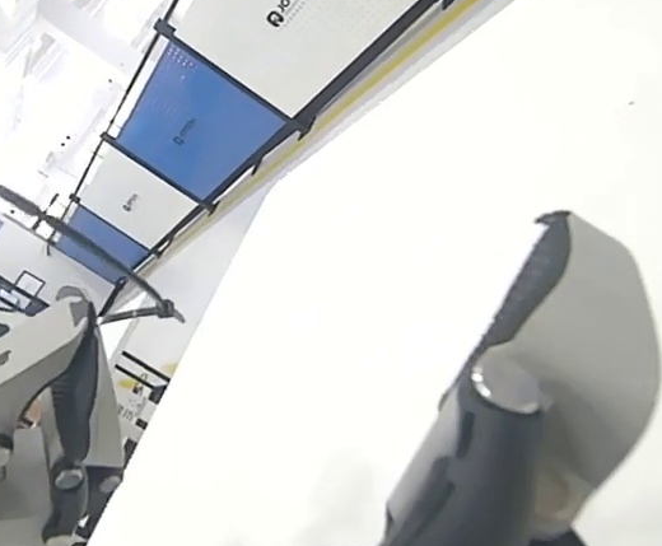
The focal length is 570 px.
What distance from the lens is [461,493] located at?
0.072 m

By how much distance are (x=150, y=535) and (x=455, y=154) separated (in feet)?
1.365

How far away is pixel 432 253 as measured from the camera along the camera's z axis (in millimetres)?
404

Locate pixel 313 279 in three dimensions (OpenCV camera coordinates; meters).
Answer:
(-0.021, 0.003, 0.530)

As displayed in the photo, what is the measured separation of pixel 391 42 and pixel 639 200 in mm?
2415

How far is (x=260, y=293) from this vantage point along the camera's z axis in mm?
624

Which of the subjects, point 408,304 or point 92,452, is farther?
point 408,304

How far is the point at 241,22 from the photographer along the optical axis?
8.130 feet

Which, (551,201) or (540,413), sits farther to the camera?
(551,201)

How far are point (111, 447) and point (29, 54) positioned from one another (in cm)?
583.3

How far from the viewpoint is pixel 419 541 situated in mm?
70

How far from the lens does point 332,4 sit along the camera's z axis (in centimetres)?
229.0

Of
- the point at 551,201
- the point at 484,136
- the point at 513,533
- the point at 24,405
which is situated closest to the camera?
the point at 513,533

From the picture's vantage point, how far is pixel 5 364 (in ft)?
0.512

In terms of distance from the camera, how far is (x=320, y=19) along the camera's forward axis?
7.774ft

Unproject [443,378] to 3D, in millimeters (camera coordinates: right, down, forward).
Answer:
(57, 55, 331)

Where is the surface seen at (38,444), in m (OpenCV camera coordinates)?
(-0.098, 0.057, 0.181)

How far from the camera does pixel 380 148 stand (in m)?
0.576

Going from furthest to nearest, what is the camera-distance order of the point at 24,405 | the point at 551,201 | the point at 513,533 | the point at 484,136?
the point at 484,136 → the point at 551,201 → the point at 24,405 → the point at 513,533

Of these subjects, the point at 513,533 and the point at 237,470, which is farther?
the point at 237,470

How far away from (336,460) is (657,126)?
251 millimetres

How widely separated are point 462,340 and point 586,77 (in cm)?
18.5

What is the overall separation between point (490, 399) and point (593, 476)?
0.060 ft
